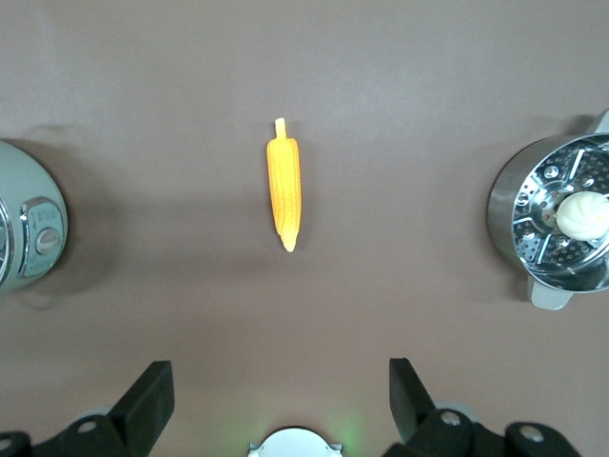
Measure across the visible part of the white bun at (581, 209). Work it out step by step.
True size ≈ 7.7 cm
Opposite edges: (581, 191), (581, 240)
Size in pixels = 240 − 191 = 49 px
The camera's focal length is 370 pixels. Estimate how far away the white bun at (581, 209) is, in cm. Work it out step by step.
Distance from the camera = focal length × true size / size in pixels = 370 × 7.7 / 49 = 58.1 cm
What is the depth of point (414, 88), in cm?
56.2
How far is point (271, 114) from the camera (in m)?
0.58
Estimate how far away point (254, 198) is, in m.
0.61
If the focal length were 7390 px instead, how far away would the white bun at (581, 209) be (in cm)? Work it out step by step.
Distance from the camera = focal length × true size / size in pixels = 7390 × 7.7 / 49 = 1161.3 cm
